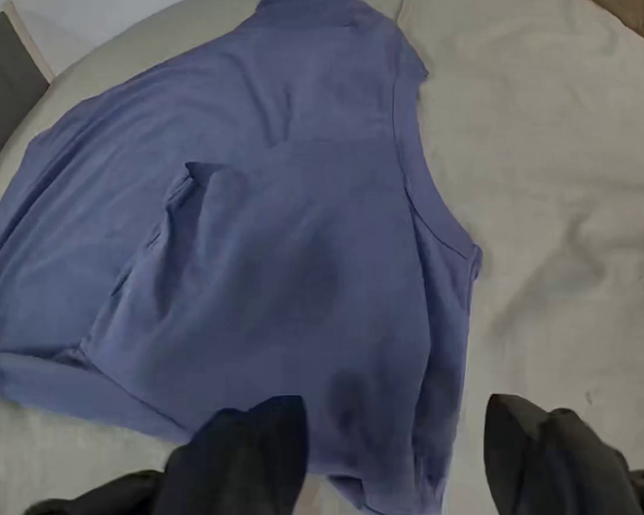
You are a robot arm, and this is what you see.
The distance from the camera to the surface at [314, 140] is 23.7 centimetres.
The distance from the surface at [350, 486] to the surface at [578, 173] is 23.3 centimetres.
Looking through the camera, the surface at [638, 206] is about 15.1 centimetres away.
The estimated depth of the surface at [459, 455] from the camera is 12.2 centimetres.
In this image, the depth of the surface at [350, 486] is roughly 12.9 centimetres.
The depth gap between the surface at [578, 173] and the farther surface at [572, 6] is 13.8 centimetres.
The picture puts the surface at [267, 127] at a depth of 26.2 centimetres.
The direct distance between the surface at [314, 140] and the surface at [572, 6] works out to 48.2 centimetres.
